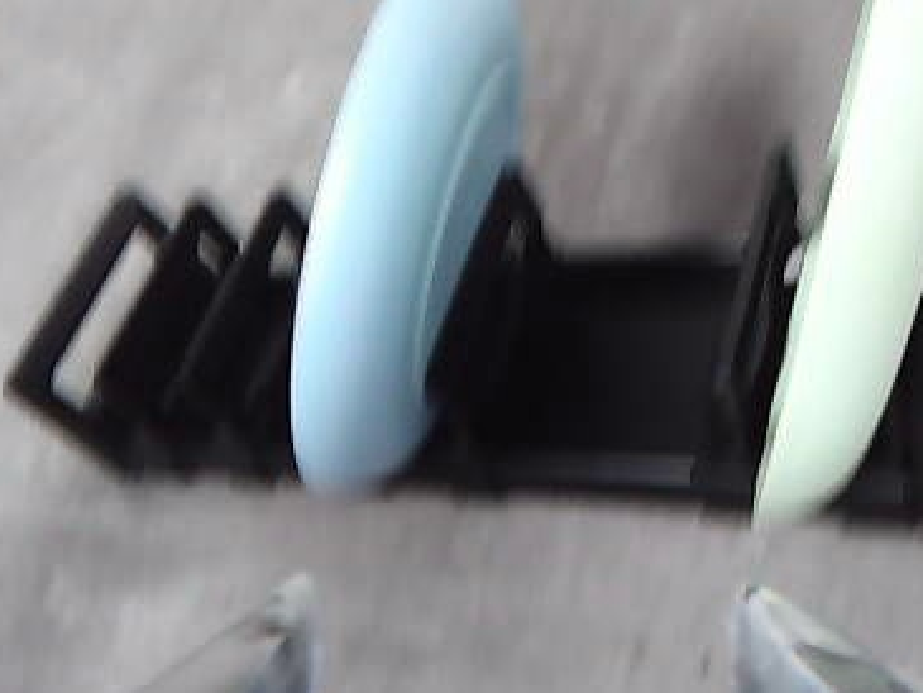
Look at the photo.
- the blue plate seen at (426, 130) in-plane gripper correction (inches; use signs: + is right and up): [-1.2, 1.0]
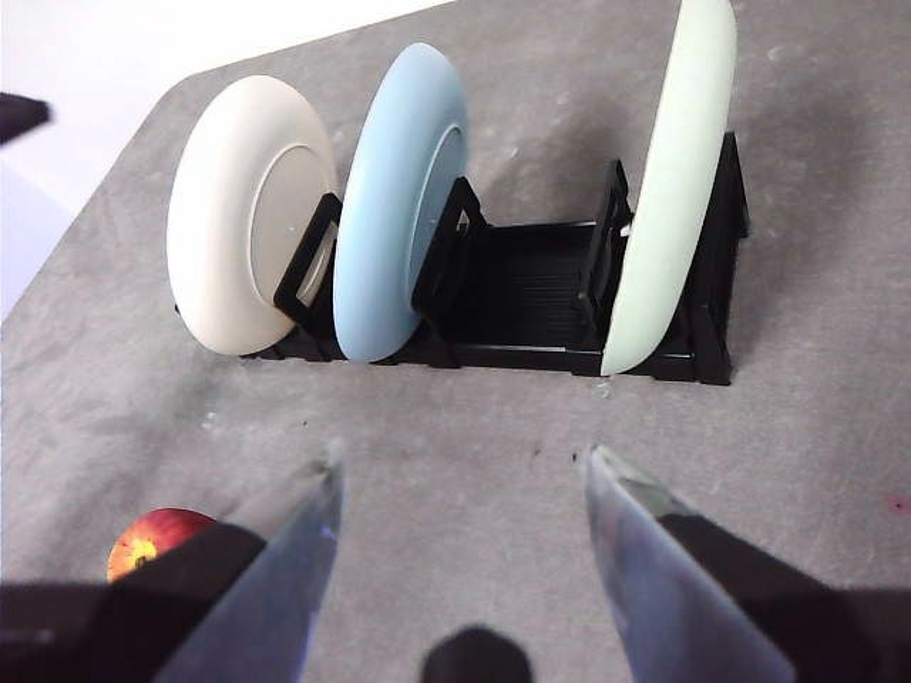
- the blue plate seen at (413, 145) in-plane gripper correction (inches; positive means right and up): [-1.0, 1.8]
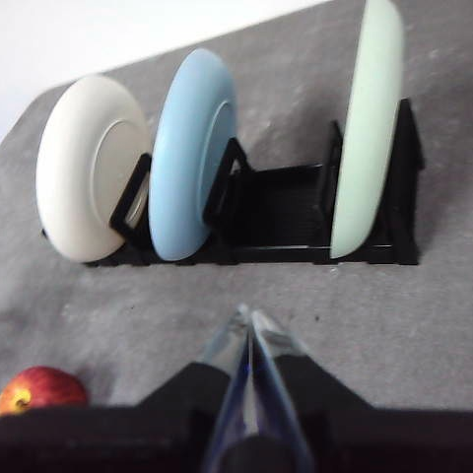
- the apple in-plane gripper correction (inches; count right and up as positive): [-7.5, -7.9]
